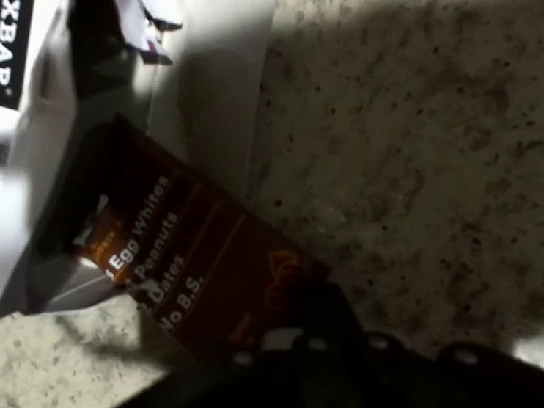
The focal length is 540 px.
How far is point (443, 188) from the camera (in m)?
0.18
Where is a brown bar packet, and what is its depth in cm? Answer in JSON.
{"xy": [200, 260], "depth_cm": 17.6}
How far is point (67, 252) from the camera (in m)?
0.20
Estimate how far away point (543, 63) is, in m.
0.17
